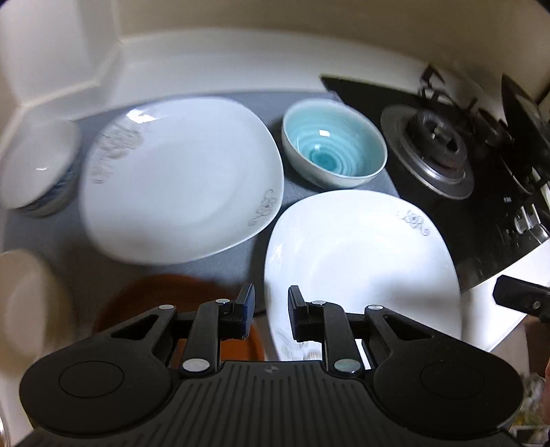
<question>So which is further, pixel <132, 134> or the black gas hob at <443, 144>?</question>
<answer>The more distant is the black gas hob at <443, 144>.</answer>
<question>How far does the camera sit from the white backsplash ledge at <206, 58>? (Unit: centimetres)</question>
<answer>It's about 37.7 centimetres away.</answer>
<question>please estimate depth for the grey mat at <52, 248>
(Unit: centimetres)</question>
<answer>I'd say 19.4 centimetres.</answer>
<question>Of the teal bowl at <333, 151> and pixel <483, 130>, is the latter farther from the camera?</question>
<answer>Yes</answer>
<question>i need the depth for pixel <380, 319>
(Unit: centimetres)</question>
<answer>About 8.4 centimetres from the camera.</answer>
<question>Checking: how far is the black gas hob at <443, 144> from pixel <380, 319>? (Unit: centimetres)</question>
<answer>Best guess: 37.1 centimetres.</answer>
